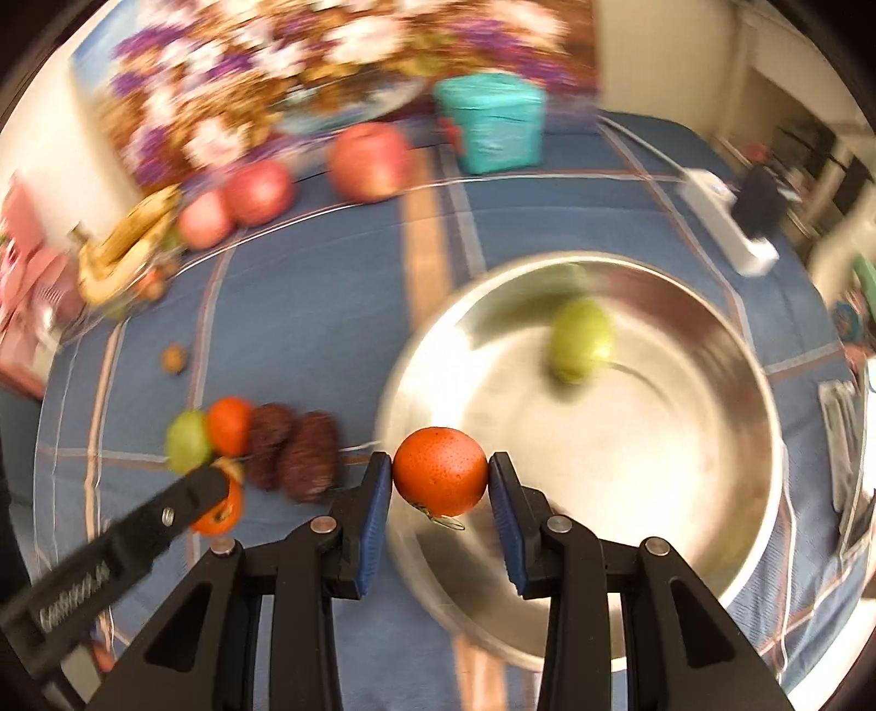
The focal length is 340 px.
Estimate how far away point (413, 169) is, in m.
0.29
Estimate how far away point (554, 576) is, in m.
0.06
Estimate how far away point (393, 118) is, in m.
0.27
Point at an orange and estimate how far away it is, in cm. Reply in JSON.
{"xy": [439, 467], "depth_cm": 10.5}
